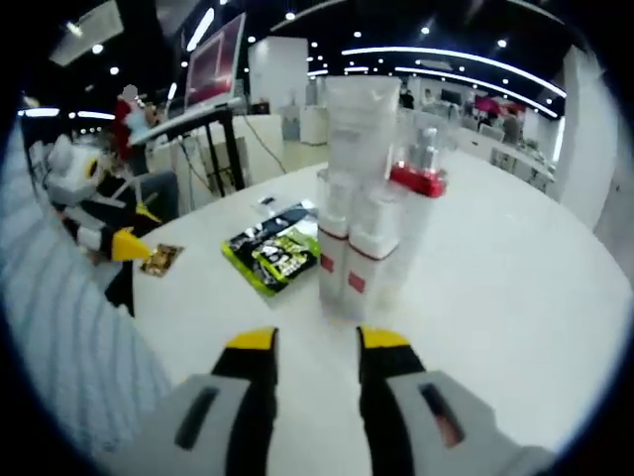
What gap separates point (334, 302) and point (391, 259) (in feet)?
0.27

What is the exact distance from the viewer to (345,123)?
0.13m

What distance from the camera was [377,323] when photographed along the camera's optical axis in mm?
176

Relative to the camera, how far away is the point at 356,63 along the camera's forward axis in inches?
144.80

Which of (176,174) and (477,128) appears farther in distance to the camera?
(477,128)

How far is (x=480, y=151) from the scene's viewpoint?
1.36 meters

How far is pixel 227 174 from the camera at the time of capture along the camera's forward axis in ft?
6.51

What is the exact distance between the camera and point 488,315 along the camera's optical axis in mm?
161

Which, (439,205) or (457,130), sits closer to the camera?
(439,205)

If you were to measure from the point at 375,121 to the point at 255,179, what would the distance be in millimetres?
1936

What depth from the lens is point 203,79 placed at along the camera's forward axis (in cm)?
40.0

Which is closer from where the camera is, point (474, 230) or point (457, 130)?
point (474, 230)

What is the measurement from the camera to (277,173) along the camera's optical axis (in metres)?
2.02

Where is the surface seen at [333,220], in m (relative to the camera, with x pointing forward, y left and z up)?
(0.140, -0.010, 0.011)

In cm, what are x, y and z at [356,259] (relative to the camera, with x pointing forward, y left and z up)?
(13.9, -2.6, -1.5)

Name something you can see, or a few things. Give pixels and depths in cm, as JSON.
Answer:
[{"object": "pouch", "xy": [271, 250], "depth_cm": 25.2}, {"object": "bottles", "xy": [371, 198], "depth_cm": 11.5}, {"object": "sachet", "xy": [161, 258], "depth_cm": 24.6}]

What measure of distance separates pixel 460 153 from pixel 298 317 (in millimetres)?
962

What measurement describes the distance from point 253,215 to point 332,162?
0.681ft
